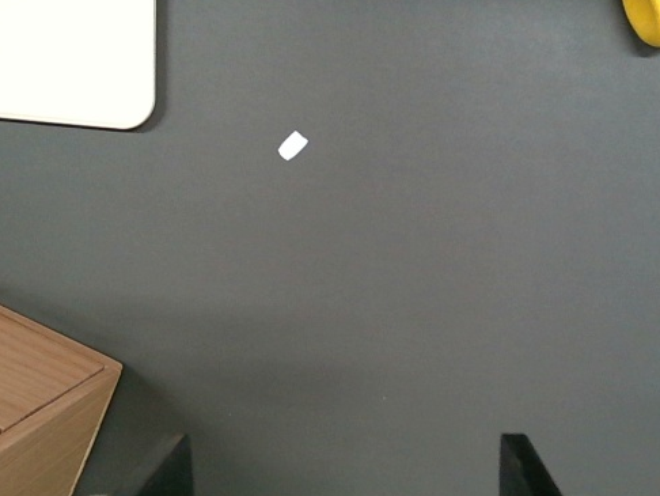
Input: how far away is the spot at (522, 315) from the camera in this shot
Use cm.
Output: The spot at (522, 315) sits about 54.3 centimetres away.
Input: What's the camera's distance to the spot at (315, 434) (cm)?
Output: The depth is 59.5 centimetres.
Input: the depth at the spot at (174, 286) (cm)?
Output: It's roughly 59.0 centimetres from the lens.
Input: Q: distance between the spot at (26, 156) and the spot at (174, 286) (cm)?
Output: Roughly 20.9 centimetres.
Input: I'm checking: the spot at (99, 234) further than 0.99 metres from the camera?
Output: No
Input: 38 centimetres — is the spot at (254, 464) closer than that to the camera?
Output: No
